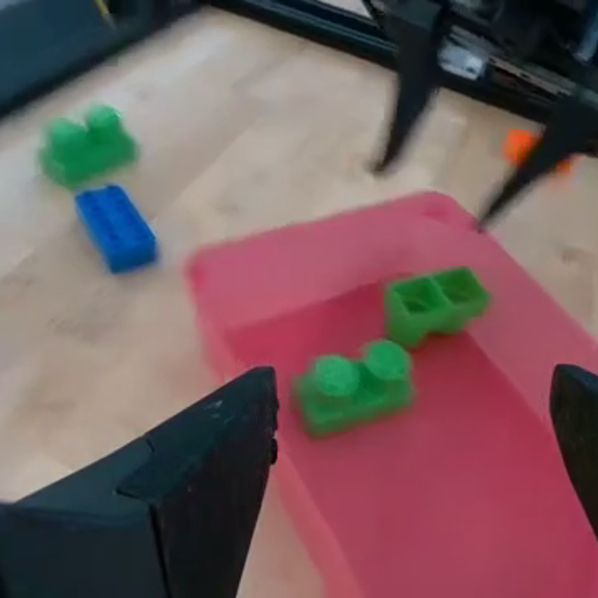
Which image half, left or right, should the arm drop a lid in so it is on the other side from the blue block seen at <118, 231>?
[A] left
[B] right
B

Would panning the wrist camera slightly right bring the blue block seen at <118, 231> nearer the image centre?
[A] no
[B] yes
A

To bring the pink tray seen at <436, 509> to the middle of the view, should the viewport pan right or left?
[A] right
[B] left
A

